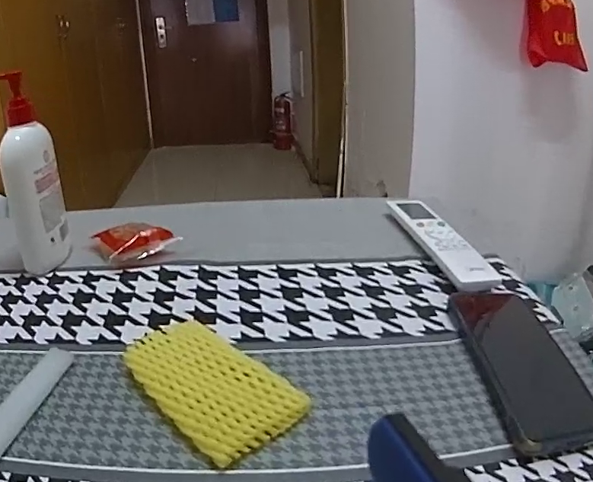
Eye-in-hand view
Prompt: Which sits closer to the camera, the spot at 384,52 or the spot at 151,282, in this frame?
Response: spot at 151,282

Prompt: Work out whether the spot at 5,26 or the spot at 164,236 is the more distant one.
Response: spot at 5,26

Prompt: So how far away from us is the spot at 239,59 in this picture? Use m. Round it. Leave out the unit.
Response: 3.6

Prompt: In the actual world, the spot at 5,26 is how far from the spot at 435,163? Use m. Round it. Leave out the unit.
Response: 1.4

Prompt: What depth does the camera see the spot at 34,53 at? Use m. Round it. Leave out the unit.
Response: 1.5

